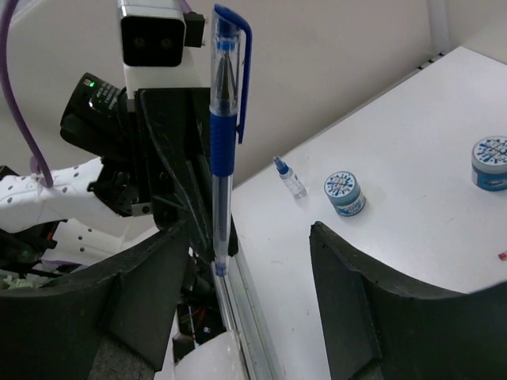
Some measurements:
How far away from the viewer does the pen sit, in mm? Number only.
93

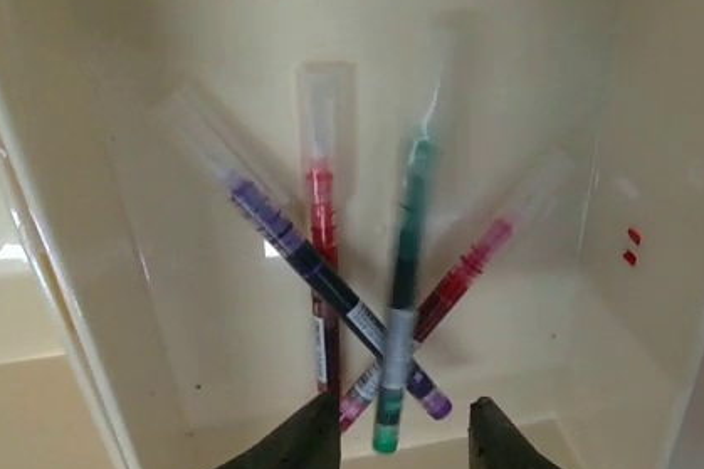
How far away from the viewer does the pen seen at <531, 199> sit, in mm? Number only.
233

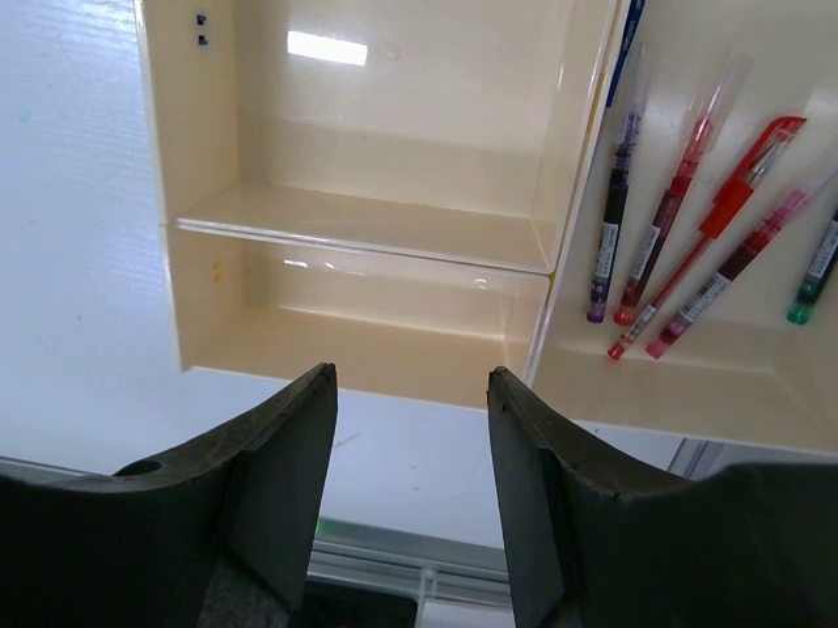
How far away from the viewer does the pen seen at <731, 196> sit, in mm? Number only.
255

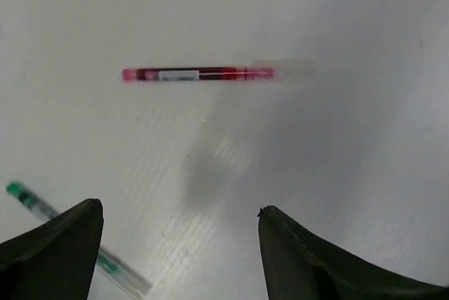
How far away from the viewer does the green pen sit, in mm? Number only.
295

